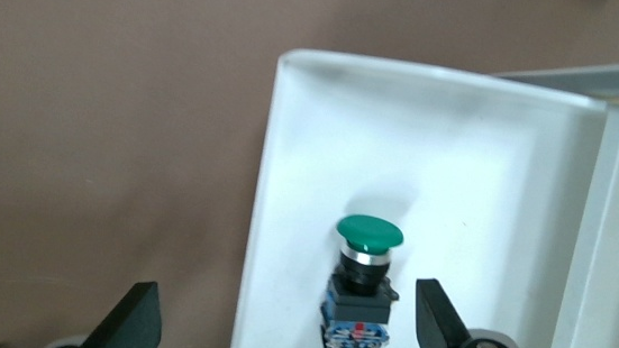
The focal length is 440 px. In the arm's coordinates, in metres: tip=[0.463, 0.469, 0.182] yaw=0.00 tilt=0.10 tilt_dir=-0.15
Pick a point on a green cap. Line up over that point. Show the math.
Green cap: at (372, 235)
Spot straight below the gripper: (280, 208)
Error right in the picture: about 0.050 m
Error up in the picture: about -0.011 m
Picture right, in the arm's axes = (cos(yaw), sin(yaw)) = (cos(0.00), sin(0.00)) = (1.000, 0.000)
Picture up, in the arm's axes = (-sin(yaw), cos(yaw)) = (0.000, 1.000)
Move = error right * picture right + error up * picture up = 0.050 * (1.000, 0.000) + (-0.011) * (0.000, 1.000) = (0.050, -0.011) m
Target = tip + move = (0.463, 0.469) + (0.050, -0.011) = (0.513, 0.458) m
Distance to move = sqrt(0.050^2 + (-0.011)^2) = 0.051 m
Lined up to begin with (within 0.02 m)? 0.051 >= 0.02, so no
